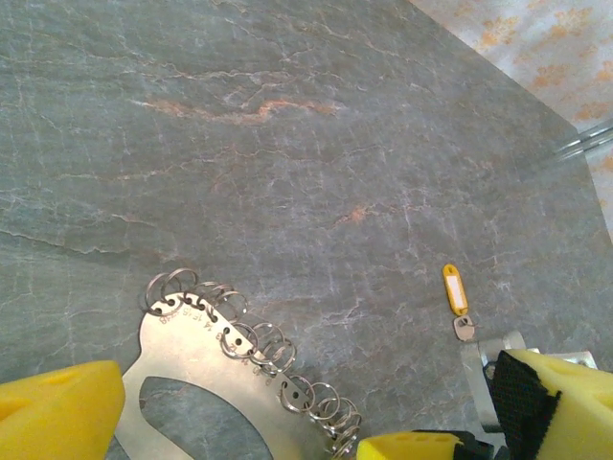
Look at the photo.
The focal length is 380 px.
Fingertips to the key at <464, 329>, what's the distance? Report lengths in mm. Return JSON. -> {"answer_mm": 294}
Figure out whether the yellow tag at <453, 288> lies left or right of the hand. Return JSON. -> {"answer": "right"}
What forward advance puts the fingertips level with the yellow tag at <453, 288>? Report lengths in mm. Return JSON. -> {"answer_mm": 224}
